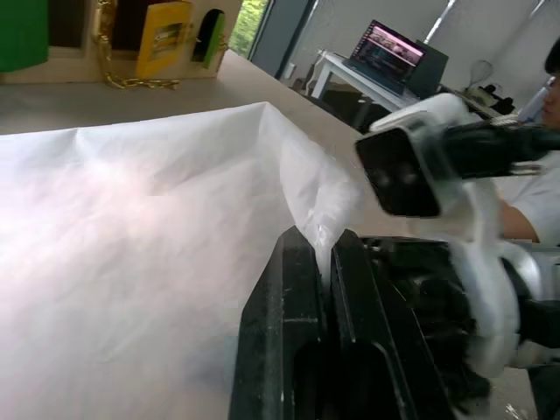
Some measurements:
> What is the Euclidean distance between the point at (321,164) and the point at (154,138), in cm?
I get 5.3 centimetres.
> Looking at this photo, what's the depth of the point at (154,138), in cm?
Close to 10.7 centimetres.
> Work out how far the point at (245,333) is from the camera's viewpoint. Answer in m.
0.062 metres, roughly.
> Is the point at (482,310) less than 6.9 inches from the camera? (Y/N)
Y.
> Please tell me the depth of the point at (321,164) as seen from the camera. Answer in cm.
It's about 9.8 centimetres away.
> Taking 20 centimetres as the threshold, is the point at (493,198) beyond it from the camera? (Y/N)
N.
